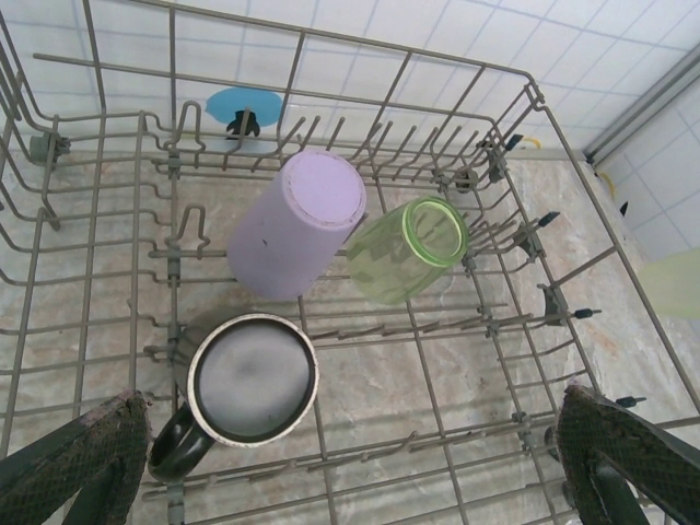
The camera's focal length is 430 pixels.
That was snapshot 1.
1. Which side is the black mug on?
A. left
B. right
A
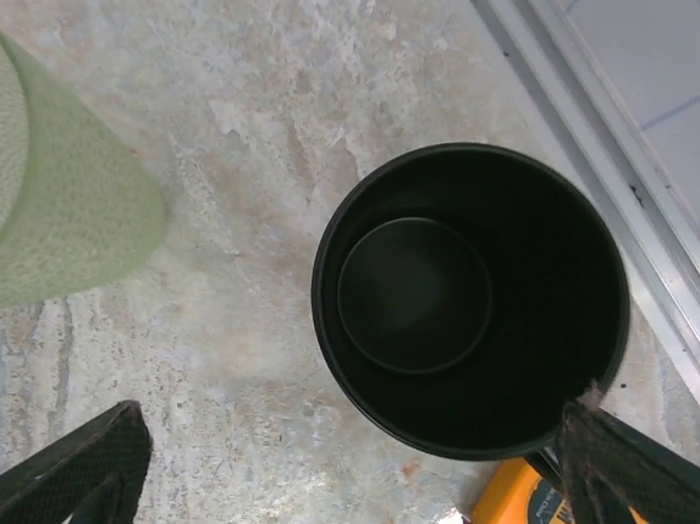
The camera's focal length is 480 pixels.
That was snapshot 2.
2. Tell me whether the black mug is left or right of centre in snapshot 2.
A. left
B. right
B
